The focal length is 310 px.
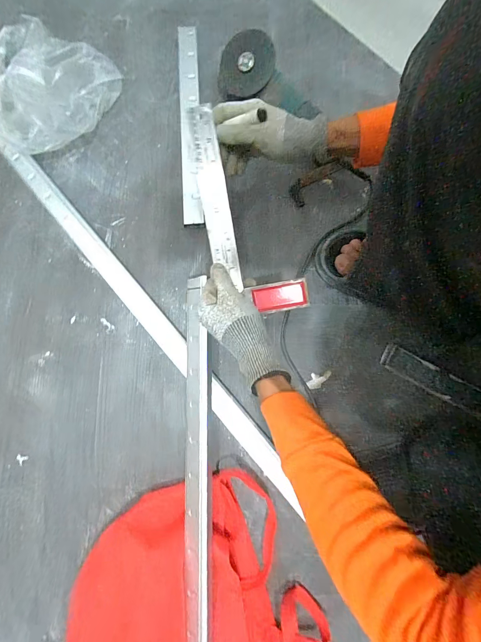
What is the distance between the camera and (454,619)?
0.228 meters

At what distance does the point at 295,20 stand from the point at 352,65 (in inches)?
5.71

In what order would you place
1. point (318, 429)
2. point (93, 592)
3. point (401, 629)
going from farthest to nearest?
point (93, 592)
point (318, 429)
point (401, 629)

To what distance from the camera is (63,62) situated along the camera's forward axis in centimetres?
49.9

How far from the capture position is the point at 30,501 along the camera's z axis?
20.29 inches

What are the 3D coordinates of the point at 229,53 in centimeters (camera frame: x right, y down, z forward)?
(-2.1, -51.0, 53.4)

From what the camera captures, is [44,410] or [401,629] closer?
[401,629]

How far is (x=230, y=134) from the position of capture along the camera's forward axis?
15.85 inches

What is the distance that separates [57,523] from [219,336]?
0.418 metres

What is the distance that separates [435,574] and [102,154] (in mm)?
724

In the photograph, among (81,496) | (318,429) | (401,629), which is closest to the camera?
(401,629)

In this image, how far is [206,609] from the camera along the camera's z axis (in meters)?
0.482

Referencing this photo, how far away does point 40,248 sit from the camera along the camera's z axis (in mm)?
539

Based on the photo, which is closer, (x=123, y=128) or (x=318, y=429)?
(x=318, y=429)

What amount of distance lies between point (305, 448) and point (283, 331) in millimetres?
267

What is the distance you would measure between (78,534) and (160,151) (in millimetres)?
683

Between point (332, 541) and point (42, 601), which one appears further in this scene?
point (42, 601)

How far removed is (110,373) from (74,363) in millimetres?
66

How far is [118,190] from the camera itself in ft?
1.821

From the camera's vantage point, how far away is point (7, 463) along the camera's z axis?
51.6cm

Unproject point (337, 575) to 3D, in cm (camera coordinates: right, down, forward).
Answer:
(7.8, 20.4, 28.0)

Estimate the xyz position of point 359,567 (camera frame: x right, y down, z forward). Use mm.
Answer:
(92, 189, 268)

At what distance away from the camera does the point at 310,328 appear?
564mm
